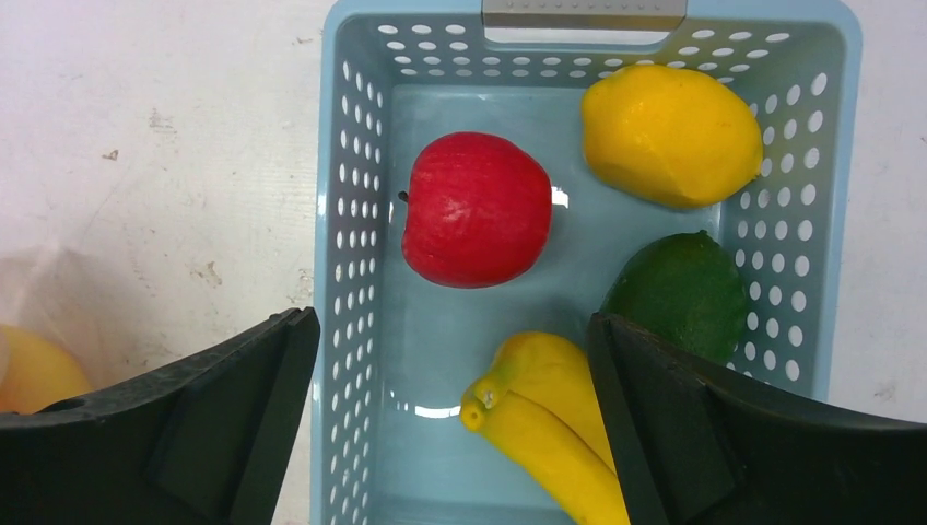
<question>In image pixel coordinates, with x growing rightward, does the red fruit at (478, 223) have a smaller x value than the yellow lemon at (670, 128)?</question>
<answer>yes</answer>
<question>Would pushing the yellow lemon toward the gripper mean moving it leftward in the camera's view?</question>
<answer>yes</answer>
